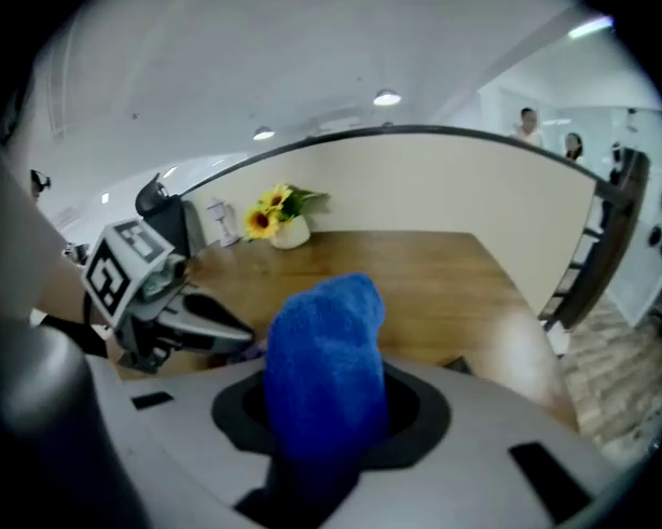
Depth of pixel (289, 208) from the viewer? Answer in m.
0.426
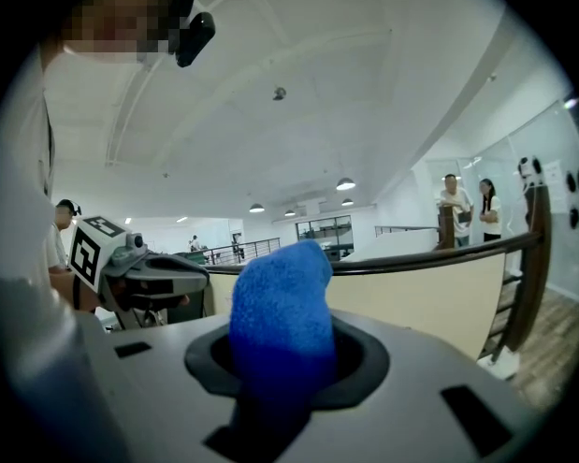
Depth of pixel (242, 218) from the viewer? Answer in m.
6.349
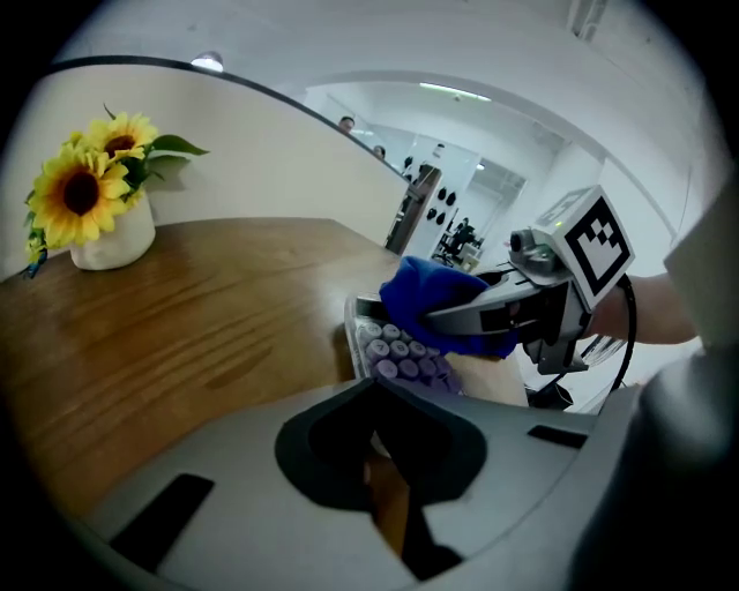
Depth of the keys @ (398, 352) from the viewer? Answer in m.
0.141
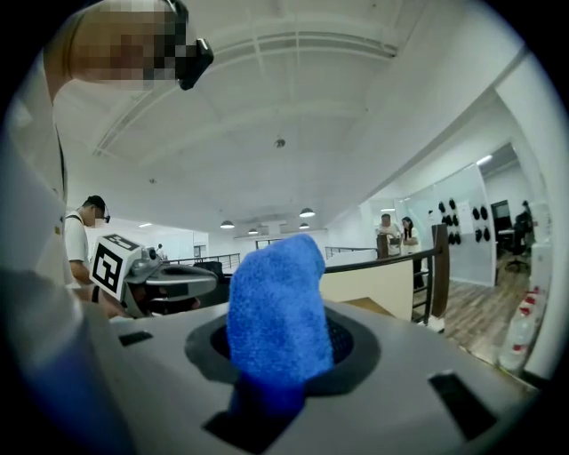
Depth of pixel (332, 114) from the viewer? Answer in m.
2.079
